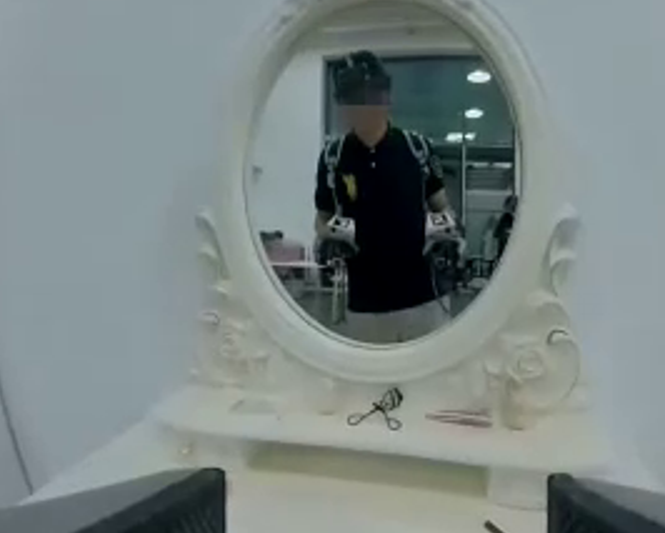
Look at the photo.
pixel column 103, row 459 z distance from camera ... 59.8 cm
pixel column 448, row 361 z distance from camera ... 56.5 cm
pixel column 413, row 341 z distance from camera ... 61.8 cm
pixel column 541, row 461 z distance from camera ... 41.9 cm
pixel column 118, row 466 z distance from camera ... 57.9 cm
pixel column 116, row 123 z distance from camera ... 74.2 cm
